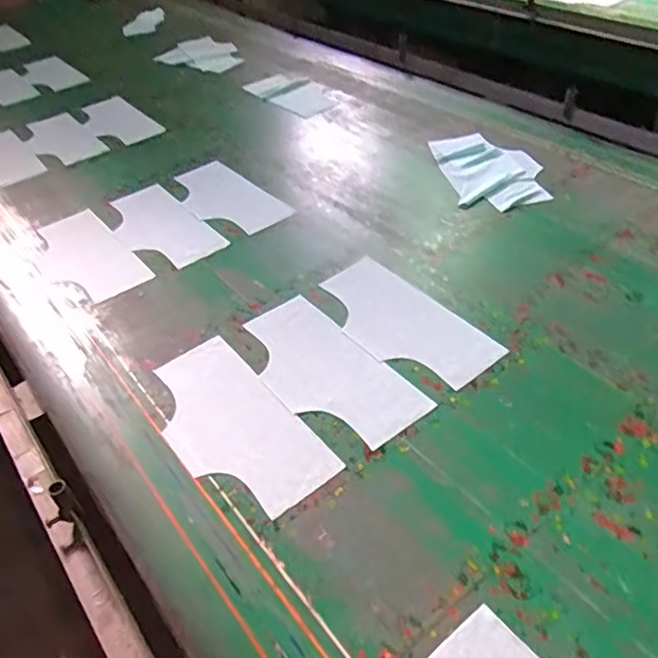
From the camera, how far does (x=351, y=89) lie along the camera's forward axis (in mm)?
1650

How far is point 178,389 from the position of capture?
824 mm

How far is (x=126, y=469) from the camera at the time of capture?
735mm

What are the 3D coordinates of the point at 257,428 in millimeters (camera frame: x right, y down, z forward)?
(-90, 126, 755)

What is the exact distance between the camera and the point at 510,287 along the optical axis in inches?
37.80

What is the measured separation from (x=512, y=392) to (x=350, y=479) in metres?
0.251

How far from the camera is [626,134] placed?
126.0 centimetres

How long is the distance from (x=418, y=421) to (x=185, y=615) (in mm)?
351

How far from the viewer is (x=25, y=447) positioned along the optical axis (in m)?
0.787

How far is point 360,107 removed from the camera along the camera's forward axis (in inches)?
62.33

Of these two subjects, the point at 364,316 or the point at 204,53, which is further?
the point at 204,53

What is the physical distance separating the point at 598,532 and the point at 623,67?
1.658m

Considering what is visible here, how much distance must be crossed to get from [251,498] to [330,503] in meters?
0.092

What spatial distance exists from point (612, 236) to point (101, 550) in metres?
0.928

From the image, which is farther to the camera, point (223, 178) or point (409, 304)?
point (223, 178)

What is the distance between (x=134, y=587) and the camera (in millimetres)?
651

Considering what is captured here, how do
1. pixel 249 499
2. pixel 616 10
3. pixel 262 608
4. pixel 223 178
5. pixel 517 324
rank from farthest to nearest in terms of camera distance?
1. pixel 616 10
2. pixel 223 178
3. pixel 517 324
4. pixel 249 499
5. pixel 262 608

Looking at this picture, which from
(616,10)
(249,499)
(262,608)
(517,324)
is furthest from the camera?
(616,10)

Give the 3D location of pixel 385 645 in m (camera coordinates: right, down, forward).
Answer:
(0.054, 0.303, 0.569)

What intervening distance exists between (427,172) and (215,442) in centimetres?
78.8

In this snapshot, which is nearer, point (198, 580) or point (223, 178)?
point (198, 580)

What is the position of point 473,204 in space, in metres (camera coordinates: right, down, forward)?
(0.281, -0.241, 1.152)

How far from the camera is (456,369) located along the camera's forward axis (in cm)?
83.0
